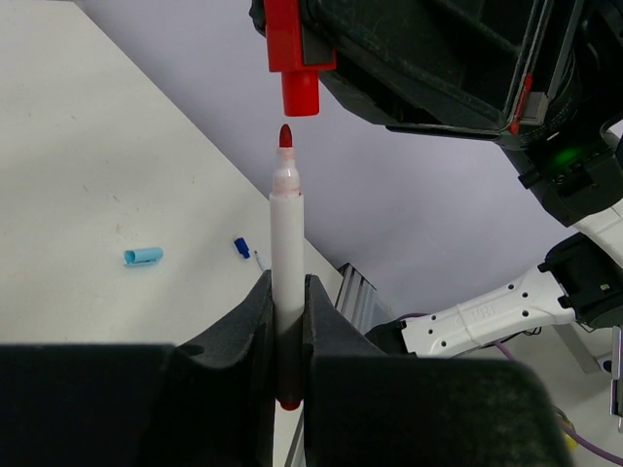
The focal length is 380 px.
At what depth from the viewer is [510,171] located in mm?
653

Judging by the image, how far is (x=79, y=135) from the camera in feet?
1.64

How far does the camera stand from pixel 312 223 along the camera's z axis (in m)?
0.79

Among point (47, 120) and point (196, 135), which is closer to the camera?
point (47, 120)

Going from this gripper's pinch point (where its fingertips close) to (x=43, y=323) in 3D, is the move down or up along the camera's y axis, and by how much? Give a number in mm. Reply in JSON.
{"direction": "down", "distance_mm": 64}

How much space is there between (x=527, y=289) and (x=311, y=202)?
0.43m

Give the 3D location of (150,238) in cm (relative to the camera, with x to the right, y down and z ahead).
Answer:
(-20.8, 0.4, 49.3)

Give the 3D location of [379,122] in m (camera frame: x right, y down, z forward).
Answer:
(0.027, -0.045, 0.150)

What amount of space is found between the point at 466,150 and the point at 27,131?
639 mm

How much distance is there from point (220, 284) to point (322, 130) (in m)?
0.34

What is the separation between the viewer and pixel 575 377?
2.628ft

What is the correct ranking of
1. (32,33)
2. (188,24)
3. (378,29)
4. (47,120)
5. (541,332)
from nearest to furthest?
1. (378,29)
2. (47,120)
3. (32,33)
4. (188,24)
5. (541,332)

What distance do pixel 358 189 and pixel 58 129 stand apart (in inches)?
19.17

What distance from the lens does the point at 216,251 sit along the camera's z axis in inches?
22.37

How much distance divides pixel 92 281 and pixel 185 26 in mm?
485

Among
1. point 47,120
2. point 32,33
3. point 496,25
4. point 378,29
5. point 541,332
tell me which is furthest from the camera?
point 541,332

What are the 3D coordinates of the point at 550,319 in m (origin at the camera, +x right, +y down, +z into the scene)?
(0.274, 0.095, 0.429)

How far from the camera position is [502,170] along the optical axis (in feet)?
2.15

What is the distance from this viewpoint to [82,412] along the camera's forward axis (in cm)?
3.1

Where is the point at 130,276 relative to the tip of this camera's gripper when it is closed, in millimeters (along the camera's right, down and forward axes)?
(-204, 30, 294)

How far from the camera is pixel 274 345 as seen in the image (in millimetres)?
110

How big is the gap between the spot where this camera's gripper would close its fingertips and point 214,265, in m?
0.42

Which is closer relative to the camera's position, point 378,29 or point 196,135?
point 378,29

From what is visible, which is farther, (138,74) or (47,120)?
(138,74)

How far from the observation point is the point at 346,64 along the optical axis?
11.0 cm

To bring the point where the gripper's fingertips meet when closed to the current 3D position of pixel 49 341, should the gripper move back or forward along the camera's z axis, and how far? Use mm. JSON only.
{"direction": "forward", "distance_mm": 198}

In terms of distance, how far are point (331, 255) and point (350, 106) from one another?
691 mm
